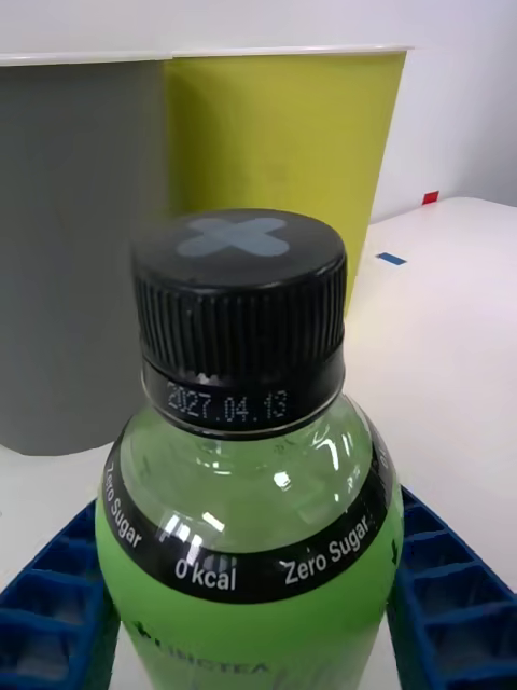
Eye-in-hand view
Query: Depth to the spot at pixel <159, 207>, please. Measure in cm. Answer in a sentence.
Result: The range from the camera to the spot at pixel <159, 207> is 25.8 centimeters.
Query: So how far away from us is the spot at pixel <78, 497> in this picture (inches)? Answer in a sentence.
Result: Along the camera's viewing axis, the spot at pixel <78, 497> is 10.4 inches out.
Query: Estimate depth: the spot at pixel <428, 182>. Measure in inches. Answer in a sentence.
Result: In camera coordinates, the spot at pixel <428, 182> has a depth of 27.5 inches.
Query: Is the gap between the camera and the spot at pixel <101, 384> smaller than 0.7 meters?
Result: yep
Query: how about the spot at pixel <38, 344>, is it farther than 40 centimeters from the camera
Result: nope
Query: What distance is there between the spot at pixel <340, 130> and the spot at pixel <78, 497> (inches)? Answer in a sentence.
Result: In the real scene, the spot at pixel <340, 130> and the spot at pixel <78, 497> are separated by 11.8 inches, point to point.
